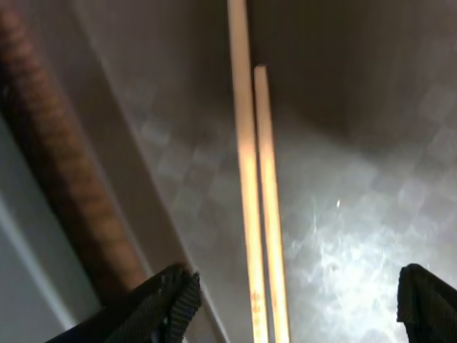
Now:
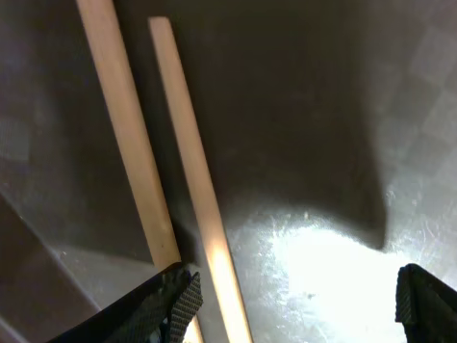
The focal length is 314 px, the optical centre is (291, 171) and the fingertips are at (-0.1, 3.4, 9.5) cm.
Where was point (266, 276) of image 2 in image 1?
[305, 246]
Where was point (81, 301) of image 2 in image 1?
[176, 245]
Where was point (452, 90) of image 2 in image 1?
[449, 126]
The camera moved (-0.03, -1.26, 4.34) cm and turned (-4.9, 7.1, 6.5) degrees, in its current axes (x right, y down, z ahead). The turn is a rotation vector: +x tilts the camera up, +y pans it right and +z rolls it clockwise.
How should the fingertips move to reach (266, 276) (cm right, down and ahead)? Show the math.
Same point in image 1: (305, 246)
Lens distortion: small
Without the rotation = (305, 246) rotated by (4.9, -7.1, -6.5) degrees = (273, 218)
Shift in y = 218 - 276 = -58 px
Pixels from centre = 218 - 171 = 47 px
Depth = (focal length × move down - pixels from centre × move ahead) / shift = (314 × (-1.26) - 47 × 4.34) / (-58) = (-395.64 - 203.98) / (-58) = -599.62 / (-58) = 10.3 cm
Right of the camera = (x - centre x) × depth / focal length = (266 - 291) × 10.3 / 314 = -0.8 cm
Down from the camera = (y - centre y) × depth / focal length = (276 - 171) × 10.3 / 314 = 3.4 cm
Offset = (right, down, depth) - fingertips = (-0.8, 3.4, 10.3) - (-0.1, 3.4, 9.5) = (-0.7, 0.0, 0.8) cm
Is that point where the fingertips would close? maybe
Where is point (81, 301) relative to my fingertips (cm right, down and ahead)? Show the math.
Same point in image 1: (176, 245)
Lens distortion: small
Without the rotation = (176, 245) rotated by (4.9, -7.1, -6.5) degrees = (140, 235)
Shift in y = 235 - 301 = -66 px
Pixels from centre = 235 - 171 = 64 px
Depth = (focal length × move down - pixels from centre × move ahead) / shift = (314 × (-1.26) - 64 × 4.34) / (-66) = (-395.64 - 277.76) / (-66) = -673.4 / (-66) = 10.2 cm
Right of the camera = (x - centre x) × depth / focal length = (81 - 291) × 10.2 / 314 = -6.8 cm
Down from the camera = (y - centre y) × depth / focal length = (301 - 171) × 10.2 / 314 = 4.2 cm
Offset = (right, down, depth) - fingertips = (-6.8, 4.2, 10.2) - (-0.1, 3.4, 9.5) = (-6.7, 0.8, 0.7) cm
Is that point where the fingertips would close? no
